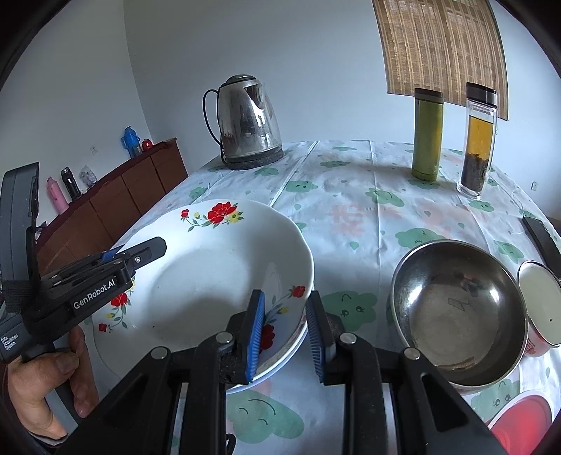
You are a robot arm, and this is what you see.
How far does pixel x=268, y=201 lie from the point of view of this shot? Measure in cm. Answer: 36.5cm
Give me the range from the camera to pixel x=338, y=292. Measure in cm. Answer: 20.4cm
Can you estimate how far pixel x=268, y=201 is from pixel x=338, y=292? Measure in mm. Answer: 215mm
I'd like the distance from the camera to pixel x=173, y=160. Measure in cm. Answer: 207.1cm
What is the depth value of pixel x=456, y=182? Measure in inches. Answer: 13.3in
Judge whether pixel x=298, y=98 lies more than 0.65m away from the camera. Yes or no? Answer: yes
